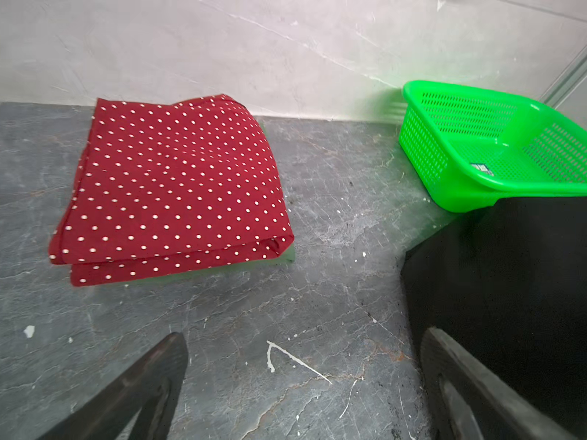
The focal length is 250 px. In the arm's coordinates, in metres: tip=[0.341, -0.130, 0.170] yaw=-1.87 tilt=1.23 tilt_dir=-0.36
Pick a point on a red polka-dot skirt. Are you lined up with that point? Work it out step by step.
Red polka-dot skirt: pixel (174, 182)
Spot straight below the gripper: (270, 408)
Error right in the picture ≈ -0.118 m
Error up in the picture ≈ 0.157 m
Picture right, in the arm's axes = (cos(yaw), sin(yaw)) = (cos(-1.87), sin(-1.87)) = (-0.295, -0.956)
Picture up, in the arm's axes = (-sin(yaw), cos(yaw)) = (0.956, -0.295)
Move = error right · picture right + error up · picture up = -0.118 · (-0.295, -0.956) + 0.157 · (0.956, -0.295) = (0.185, 0.066) m
New position = tip + move = (0.341, -0.130) + (0.185, 0.066) = (0.526, -0.064) m
Length of the move = √(0.185² + 0.066²) = 0.196 m
Lined up (within 0.02 m)? 0.196 ≥ 0.02, so no
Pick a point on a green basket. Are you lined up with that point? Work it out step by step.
Green basket: pixel (422, 152)
Spot straight below the gripper: (270, 408)
Error right in the picture ≈ 0.217 m
Error up in the picture ≈ 0.323 m
Picture right, in the arm's axes = (cos(yaw), sin(yaw)) = (cos(-1.87), sin(-1.87)) = (-0.295, -0.956)
Picture up, in the arm's axes = (-sin(yaw), cos(yaw)) = (0.956, -0.295)
Move = error right · picture right + error up · picture up = 0.217 · (-0.295, -0.956) + 0.323 · (0.956, -0.295) = (0.245, -0.303) m
New position = tip + move = (0.341, -0.130) + (0.245, -0.303) = (0.586, -0.433) m
Length of the move = √(0.245² + (-0.303)²) = 0.390 m
Lined up (within 0.02 m)? 0.390 ≥ 0.02, so no
